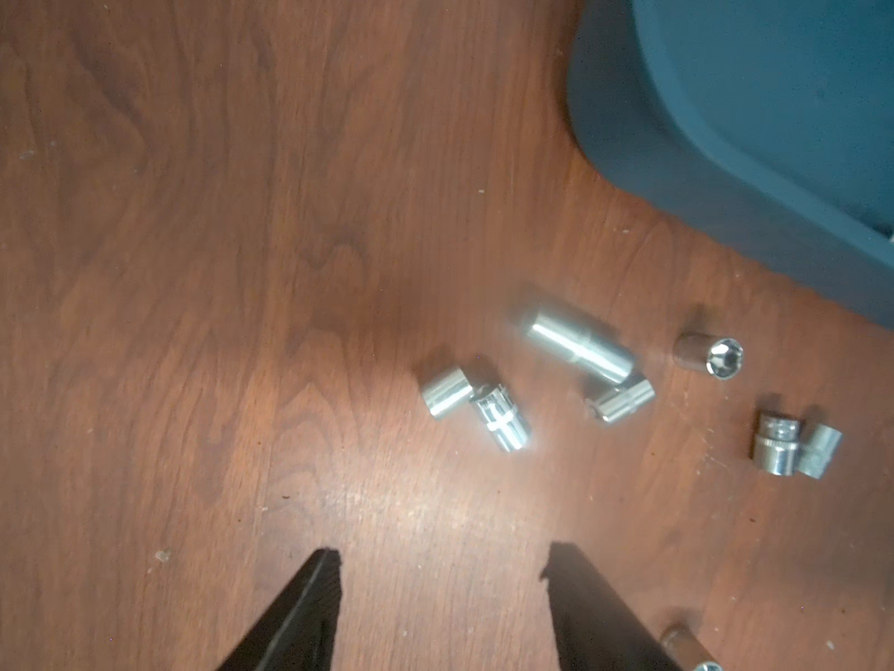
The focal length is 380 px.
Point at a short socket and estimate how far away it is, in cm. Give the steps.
Pixel: (502, 417)
Edges: (485, 388), (520, 449)
Span in pixels = sqrt((520 - 485)^2 + (449 - 388)^2) = 70 px
Real span ≈ 2.9 cm
Depth = focal length * real span / span in pixels = 380 * 2.9 / 70 = 15.7 cm
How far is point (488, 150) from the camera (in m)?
0.158
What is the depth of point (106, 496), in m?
0.158
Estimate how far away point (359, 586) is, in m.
0.176
